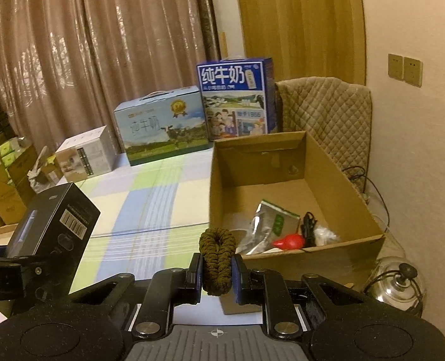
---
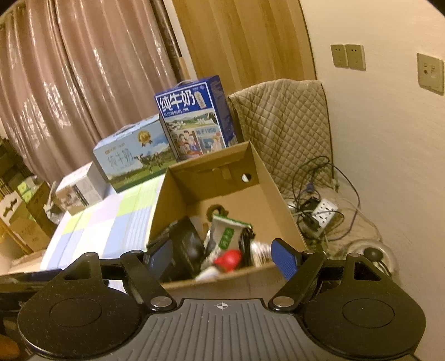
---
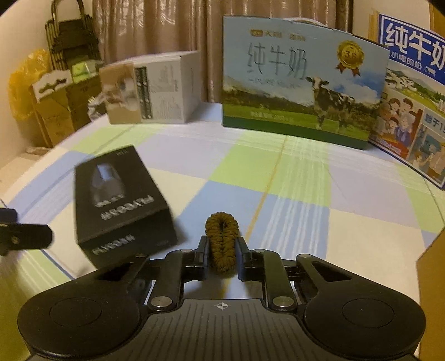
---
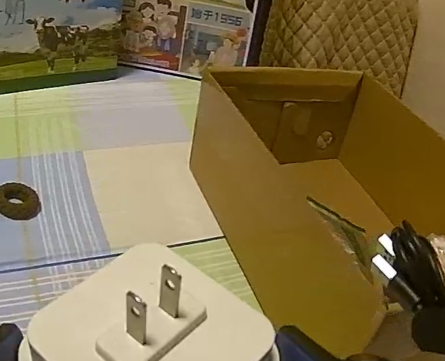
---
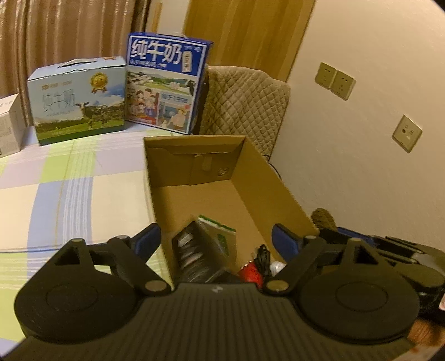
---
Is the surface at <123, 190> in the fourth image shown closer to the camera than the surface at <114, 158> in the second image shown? Yes
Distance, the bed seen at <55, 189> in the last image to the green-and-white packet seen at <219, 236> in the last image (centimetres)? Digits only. 37
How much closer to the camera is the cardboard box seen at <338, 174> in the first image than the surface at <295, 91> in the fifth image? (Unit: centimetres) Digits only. 44
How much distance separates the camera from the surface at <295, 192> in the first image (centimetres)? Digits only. 53
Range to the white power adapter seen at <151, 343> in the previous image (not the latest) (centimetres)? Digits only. 12
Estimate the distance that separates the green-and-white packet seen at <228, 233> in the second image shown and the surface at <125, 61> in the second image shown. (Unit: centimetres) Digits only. 152
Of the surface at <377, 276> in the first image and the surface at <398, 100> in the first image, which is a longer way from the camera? surface at <398, 100> in the first image
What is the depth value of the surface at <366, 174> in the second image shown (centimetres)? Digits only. 67
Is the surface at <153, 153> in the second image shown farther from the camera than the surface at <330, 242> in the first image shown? Yes
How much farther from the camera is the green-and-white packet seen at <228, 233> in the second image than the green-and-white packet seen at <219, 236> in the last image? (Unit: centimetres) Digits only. 6
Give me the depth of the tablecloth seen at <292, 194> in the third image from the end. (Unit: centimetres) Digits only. 23
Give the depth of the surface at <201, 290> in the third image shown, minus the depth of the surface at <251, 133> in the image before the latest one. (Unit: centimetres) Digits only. -28
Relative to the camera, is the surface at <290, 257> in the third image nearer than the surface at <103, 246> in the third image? No
